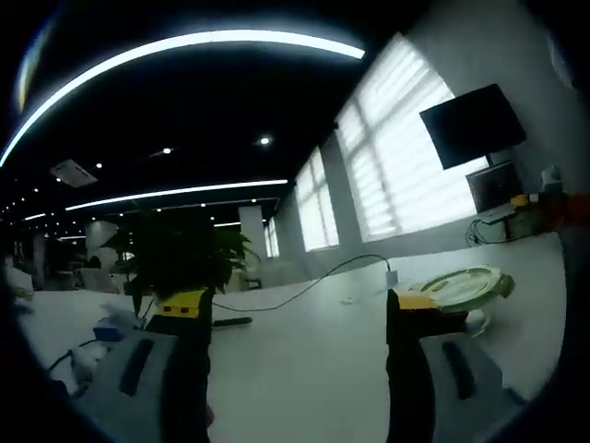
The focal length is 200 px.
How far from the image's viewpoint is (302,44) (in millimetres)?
1270

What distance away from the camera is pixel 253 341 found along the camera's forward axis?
1.103 feet

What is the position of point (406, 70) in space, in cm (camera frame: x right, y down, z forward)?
(102.7, -137.8, 132.0)

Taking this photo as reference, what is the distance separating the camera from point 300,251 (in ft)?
15.585

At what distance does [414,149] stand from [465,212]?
74.3cm

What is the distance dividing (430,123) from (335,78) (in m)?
1.896

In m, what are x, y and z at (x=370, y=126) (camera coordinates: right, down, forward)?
(0.809, -0.993, 2.030)

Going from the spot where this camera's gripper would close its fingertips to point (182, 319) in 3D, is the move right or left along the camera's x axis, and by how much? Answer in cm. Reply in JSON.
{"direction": "left", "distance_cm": 5.2}

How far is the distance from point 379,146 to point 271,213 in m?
4.914

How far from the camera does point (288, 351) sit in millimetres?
287

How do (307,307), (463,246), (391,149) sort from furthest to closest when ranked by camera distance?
1. (391,149)
2. (463,246)
3. (307,307)

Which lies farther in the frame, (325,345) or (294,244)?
(294,244)

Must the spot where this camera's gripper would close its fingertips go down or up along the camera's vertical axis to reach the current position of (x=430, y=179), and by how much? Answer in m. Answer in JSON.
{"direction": "up", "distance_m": 0.323}

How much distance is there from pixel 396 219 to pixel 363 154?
903 mm

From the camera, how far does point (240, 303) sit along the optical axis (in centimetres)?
72.7

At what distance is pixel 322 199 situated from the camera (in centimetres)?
347.9

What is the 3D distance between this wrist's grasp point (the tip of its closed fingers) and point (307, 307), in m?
0.506

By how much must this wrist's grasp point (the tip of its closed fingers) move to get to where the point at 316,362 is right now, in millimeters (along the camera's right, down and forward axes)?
(27, 183, 112)

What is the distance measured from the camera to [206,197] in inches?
181.38

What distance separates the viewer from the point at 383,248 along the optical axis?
198.6 cm

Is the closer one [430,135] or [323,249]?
[430,135]

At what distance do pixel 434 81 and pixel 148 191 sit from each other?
17.146ft

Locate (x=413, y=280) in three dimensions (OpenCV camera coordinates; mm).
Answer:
(395, 240, 573)

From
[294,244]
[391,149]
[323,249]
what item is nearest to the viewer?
[391,149]

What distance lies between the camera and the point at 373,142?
2.016 meters

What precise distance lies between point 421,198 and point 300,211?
335.2cm
